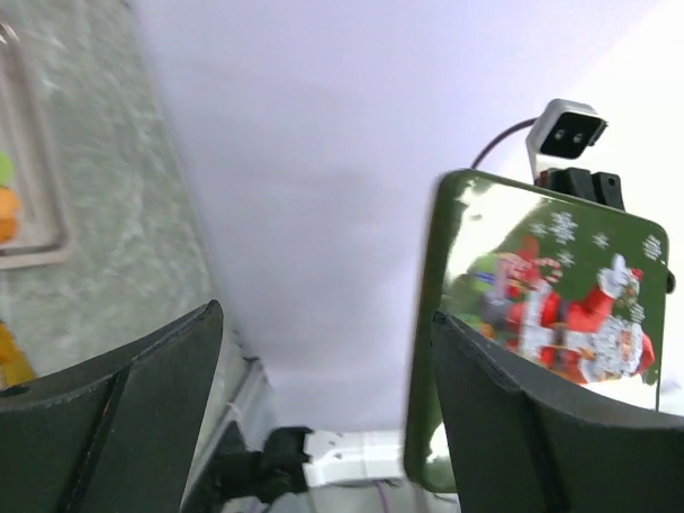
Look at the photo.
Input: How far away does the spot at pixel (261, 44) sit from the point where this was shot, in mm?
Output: 759 millimetres
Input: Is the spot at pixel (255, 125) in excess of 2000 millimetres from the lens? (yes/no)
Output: no
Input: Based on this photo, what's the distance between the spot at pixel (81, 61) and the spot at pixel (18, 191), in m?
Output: 0.237 metres
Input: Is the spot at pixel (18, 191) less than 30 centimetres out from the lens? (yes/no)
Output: no
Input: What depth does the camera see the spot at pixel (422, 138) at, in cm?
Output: 77.8 centimetres
